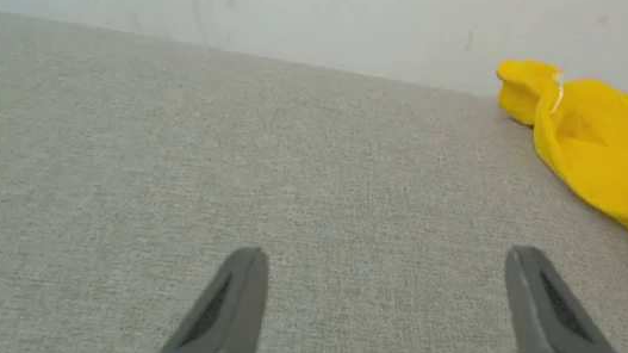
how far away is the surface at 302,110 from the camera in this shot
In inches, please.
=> 14.0 in.
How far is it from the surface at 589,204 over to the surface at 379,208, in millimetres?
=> 114 mm.
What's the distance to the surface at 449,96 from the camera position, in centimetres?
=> 40.9 cm.
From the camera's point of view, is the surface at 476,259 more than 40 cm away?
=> No.
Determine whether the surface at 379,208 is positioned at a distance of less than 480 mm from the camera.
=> Yes.
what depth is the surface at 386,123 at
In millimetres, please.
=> 353 mm.
